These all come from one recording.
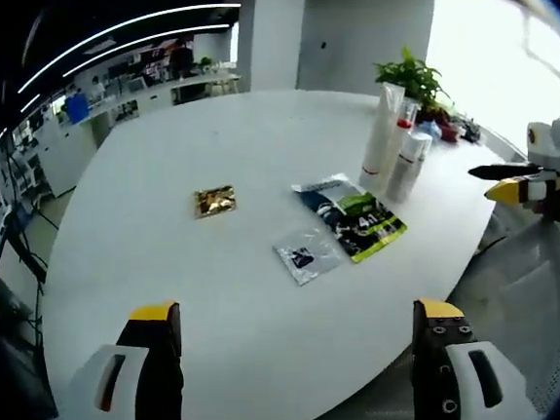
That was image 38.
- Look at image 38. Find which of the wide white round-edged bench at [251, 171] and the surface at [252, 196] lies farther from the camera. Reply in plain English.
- From the camera's viewpoint, the farther of the wide white round-edged bench at [251, 171] and the surface at [252, 196] is the wide white round-edged bench at [251, 171].
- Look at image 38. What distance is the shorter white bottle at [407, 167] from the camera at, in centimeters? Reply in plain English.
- The distance between the lens and the shorter white bottle at [407, 167] is 27.4 cm.
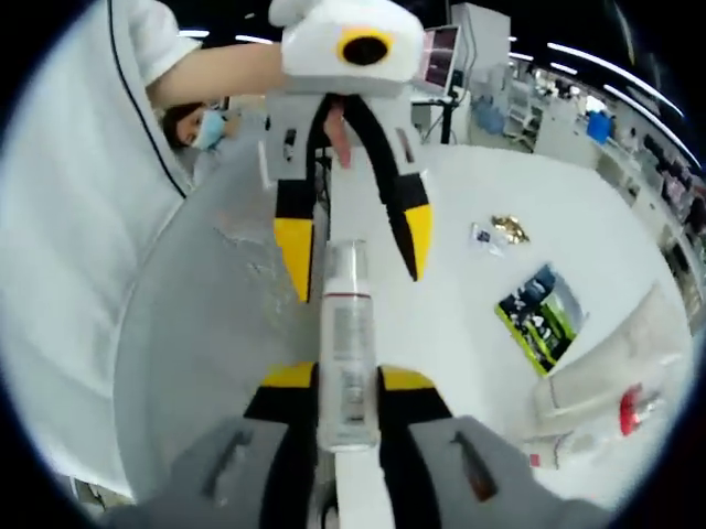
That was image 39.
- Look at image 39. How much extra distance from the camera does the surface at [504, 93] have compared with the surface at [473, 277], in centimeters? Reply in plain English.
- Measured from the camera, the surface at [504, 93] sits behind the surface at [473, 277] by 187.4 cm.
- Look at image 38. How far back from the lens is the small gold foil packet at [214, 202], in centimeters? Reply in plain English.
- Looking through the camera, the small gold foil packet at [214, 202] is about 30.4 cm away.
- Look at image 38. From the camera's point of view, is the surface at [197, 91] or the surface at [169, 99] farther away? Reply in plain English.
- When the surface at [169, 99] and the surface at [197, 91] are compared by camera distance, the farther is the surface at [197, 91].
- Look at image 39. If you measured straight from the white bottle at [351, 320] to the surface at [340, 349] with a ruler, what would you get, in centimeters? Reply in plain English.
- distance from the white bottle at [351, 320] to the surface at [340, 349] is roughly 1.7 cm
